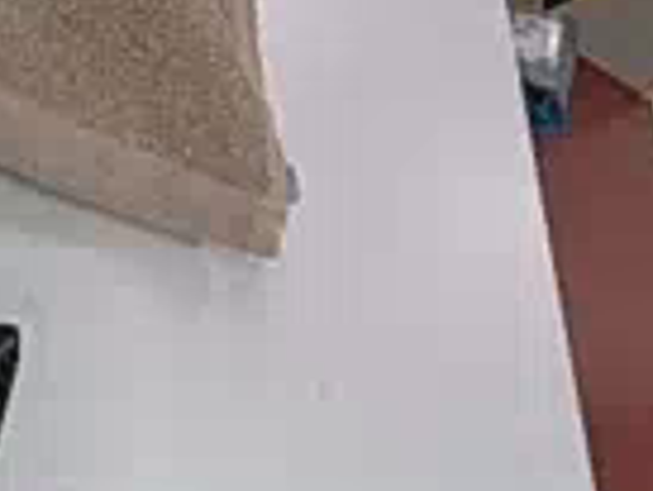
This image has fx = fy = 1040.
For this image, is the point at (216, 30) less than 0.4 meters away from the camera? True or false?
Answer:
True
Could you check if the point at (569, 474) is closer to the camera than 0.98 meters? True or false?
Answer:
True
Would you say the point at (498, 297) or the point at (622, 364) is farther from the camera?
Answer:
The point at (622, 364) lies farther out.
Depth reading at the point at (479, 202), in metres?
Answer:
About 0.415 meters.
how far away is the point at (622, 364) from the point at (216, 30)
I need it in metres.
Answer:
I get 2.224 meters.
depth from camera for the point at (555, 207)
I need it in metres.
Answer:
The depth is 2.305 meters.
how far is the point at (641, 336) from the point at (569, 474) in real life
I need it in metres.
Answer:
About 2.194 meters.
